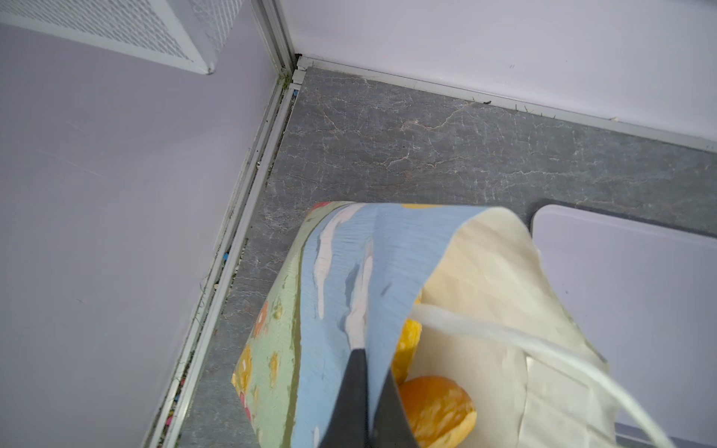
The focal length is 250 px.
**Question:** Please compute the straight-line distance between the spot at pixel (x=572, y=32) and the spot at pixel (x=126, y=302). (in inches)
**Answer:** 25.8

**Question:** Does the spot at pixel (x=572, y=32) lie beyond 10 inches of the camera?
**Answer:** Yes.

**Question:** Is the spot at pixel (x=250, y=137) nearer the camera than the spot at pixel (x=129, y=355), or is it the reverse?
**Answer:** spot at pixel (x=129, y=355)

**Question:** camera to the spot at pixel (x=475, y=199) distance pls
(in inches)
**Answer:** 15.7

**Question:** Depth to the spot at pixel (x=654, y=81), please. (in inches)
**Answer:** 14.5

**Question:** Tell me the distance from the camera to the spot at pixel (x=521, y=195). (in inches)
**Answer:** 15.8

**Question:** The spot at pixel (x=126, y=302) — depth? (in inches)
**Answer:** 11.7

